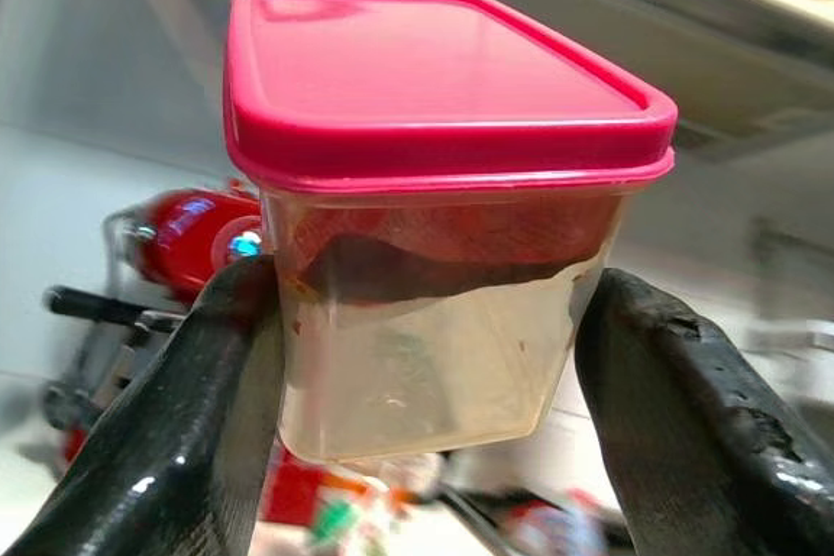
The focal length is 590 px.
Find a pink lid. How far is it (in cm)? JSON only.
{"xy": [362, 49], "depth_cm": 10.2}
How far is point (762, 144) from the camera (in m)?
0.844
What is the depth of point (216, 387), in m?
0.064
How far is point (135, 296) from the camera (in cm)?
61.7
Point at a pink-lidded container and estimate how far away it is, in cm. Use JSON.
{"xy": [445, 157], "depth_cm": 6.8}
